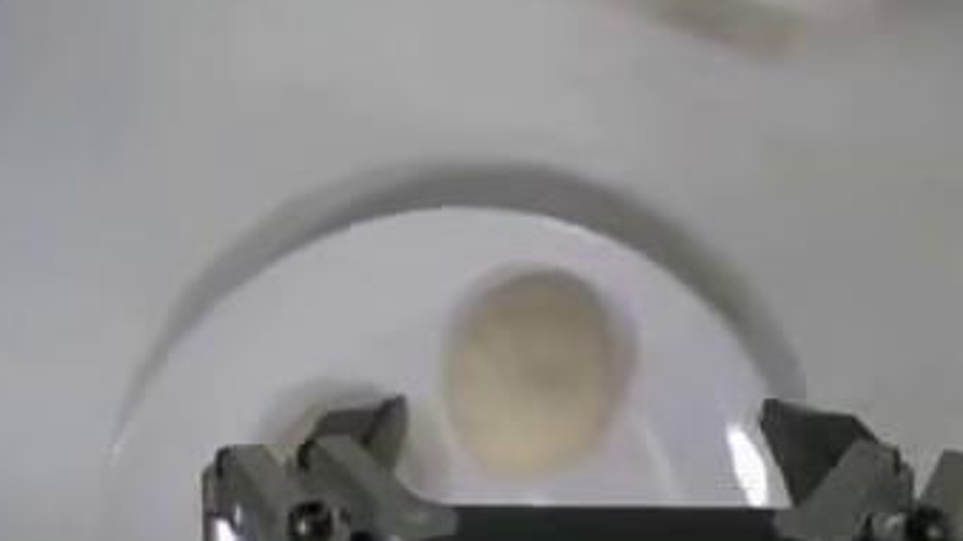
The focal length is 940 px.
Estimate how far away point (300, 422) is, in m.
0.391
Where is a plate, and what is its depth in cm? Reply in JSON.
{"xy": [277, 326], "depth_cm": 38.3}
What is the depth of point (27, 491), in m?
0.381
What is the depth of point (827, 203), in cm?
42.7
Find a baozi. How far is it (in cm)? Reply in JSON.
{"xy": [534, 365], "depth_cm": 39.8}
